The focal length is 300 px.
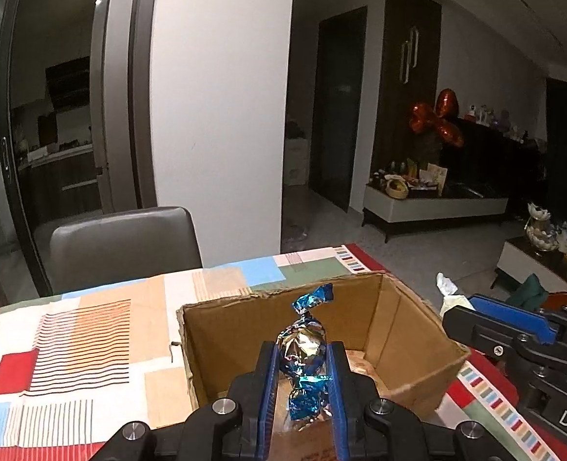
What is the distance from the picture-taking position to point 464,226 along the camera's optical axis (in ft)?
9.25

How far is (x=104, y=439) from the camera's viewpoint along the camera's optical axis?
0.24m

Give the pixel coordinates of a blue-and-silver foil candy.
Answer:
[302, 348]

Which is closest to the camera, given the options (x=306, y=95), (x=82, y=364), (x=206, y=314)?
(x=206, y=314)

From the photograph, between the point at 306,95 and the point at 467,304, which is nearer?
the point at 467,304

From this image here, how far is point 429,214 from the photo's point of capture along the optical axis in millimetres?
2400

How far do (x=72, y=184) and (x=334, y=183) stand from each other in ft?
9.31

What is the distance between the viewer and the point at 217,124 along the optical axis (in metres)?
1.21

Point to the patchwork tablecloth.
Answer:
(61, 358)

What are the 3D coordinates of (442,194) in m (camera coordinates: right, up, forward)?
(1.438, 0.374, 2.461)

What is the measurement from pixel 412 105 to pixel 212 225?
2.02m

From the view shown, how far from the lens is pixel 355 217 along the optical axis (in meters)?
2.80

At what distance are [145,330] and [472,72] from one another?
3467 mm

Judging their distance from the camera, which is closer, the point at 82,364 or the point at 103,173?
the point at 82,364

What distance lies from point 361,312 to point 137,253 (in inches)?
19.54

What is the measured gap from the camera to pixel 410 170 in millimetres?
2486

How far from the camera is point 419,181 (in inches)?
93.75

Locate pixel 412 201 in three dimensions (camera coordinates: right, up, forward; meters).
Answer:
(1.027, 0.261, 2.255)

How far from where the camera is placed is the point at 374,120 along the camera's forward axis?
2.34 metres
